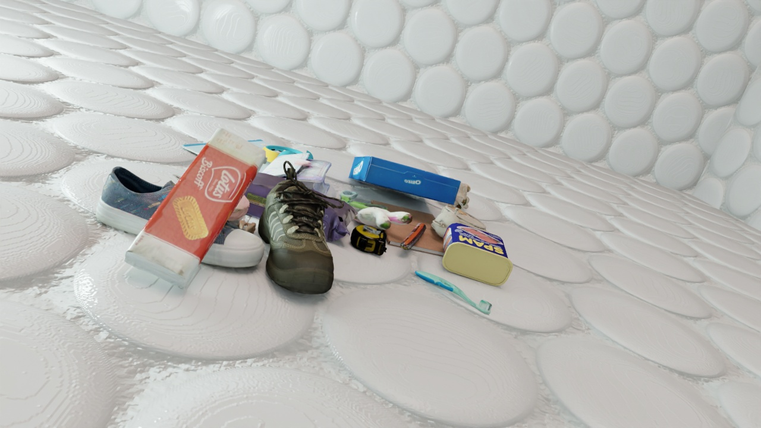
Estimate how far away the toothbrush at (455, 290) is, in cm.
84.4
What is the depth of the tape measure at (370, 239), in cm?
91.6
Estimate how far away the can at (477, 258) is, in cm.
95.9
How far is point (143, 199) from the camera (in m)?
0.690
